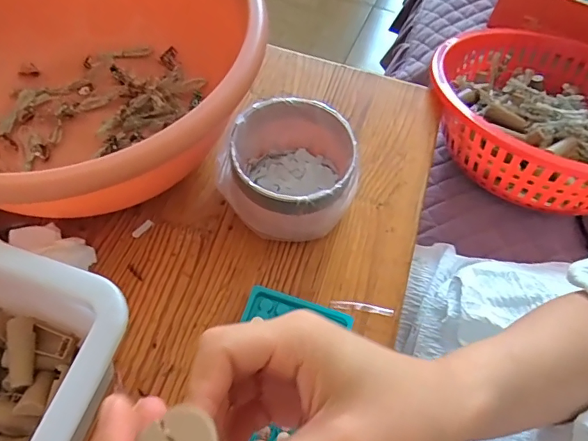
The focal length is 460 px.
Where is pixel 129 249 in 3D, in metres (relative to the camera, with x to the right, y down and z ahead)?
(-0.160, 0.028, 0.443)

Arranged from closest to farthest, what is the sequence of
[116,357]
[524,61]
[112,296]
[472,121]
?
[112,296] → [116,357] → [472,121] → [524,61]

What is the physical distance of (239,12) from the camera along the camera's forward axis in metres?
0.469

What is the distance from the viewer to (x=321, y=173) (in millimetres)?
471

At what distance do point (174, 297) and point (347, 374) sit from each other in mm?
283

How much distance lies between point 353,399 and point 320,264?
28.5 centimetres

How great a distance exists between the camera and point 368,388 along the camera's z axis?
0.562 ft

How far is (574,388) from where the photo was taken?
9.80 inches

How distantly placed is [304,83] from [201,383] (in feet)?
1.496

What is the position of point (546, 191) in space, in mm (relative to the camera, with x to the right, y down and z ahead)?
(286, -33, 521)

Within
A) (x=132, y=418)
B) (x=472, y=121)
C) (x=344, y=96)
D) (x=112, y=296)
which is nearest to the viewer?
(x=132, y=418)

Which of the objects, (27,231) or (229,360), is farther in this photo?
(27,231)

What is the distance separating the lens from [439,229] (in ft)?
1.943

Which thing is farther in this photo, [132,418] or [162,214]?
[162,214]

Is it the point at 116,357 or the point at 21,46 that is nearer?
the point at 116,357

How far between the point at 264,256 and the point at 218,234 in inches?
2.04

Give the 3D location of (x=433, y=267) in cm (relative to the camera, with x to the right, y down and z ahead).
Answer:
(14.8, 5.0, 48.9)

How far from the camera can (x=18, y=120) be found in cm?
48.6

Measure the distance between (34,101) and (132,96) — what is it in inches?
4.40

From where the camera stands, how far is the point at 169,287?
1.401 ft

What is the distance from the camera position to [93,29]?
0.516 metres

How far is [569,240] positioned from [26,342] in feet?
1.924

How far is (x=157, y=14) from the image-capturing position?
1.662 feet
